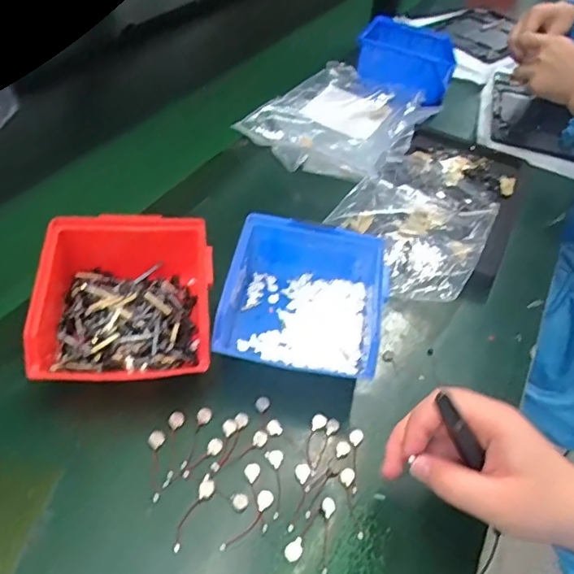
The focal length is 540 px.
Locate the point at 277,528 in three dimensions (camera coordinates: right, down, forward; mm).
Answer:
(-6, 154, 343)

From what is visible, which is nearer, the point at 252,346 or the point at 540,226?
the point at 252,346

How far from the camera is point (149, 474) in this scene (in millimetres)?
360

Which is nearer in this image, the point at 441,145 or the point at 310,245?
the point at 310,245

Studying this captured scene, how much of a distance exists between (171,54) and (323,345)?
112.5 cm

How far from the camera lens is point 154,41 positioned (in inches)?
51.44

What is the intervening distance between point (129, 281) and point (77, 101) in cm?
110.6

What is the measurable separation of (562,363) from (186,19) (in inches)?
43.73

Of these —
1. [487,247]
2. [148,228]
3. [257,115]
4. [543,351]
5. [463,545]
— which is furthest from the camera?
[543,351]

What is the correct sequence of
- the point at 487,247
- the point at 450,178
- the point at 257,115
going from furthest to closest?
1. the point at 257,115
2. the point at 450,178
3. the point at 487,247

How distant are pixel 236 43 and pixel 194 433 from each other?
114.1cm

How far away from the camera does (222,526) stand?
34.2 centimetres

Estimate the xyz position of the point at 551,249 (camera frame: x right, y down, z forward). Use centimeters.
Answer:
(31.8, -4.5, 64.8)

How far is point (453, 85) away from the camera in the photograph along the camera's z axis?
0.843 meters

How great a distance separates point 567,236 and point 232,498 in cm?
64.3

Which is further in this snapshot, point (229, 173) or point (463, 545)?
point (229, 173)

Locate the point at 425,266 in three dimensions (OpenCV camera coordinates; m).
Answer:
(0.133, -0.020, 0.518)

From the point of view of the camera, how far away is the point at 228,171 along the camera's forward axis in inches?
26.02

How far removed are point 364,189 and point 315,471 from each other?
12.20 inches

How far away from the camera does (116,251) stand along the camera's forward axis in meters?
0.446

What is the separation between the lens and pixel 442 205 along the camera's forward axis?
59.0 cm

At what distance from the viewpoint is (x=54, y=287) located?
0.422 meters

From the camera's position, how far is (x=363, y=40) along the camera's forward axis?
76.2cm
